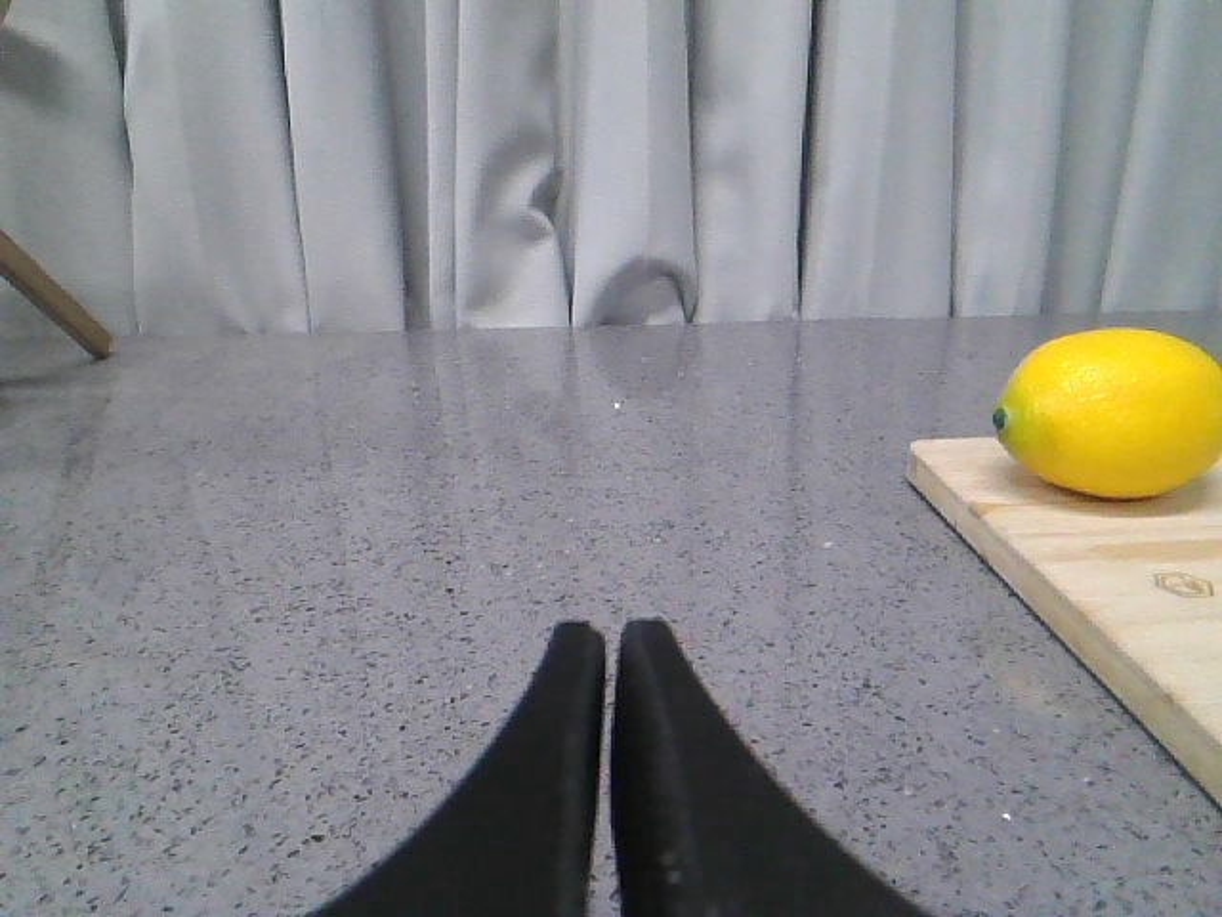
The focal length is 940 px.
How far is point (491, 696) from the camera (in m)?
0.278
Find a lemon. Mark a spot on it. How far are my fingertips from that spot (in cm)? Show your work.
Where the fingertips would meet: pixel (608, 688), depth ≈ 11.6 cm
Lemon: pixel (1112, 409), depth ≈ 33.2 cm
Forward = object depth - fingertip depth = 33.2 - 11.6 = 21.6 cm
Right of the fingertips ≈ 17.5 cm
Down from the fingertips ≈ -3.7 cm
Straight-line distance = sqrt(forward^2 + right^2 + down^2) = sqrt(21.6^2 + 17.5^2 + (-3.7)^2) = 28.0 cm
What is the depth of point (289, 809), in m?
0.236
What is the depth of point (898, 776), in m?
0.244
